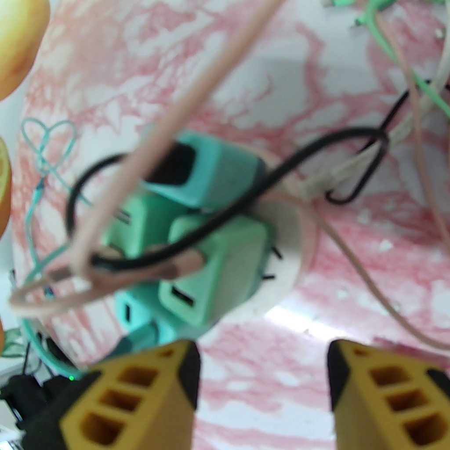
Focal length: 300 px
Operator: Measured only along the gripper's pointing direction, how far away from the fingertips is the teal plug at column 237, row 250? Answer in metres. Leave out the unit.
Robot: 0.030
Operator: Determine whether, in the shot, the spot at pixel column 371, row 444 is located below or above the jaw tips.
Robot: below
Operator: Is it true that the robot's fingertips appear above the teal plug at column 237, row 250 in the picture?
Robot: no
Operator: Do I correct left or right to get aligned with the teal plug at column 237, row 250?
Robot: left
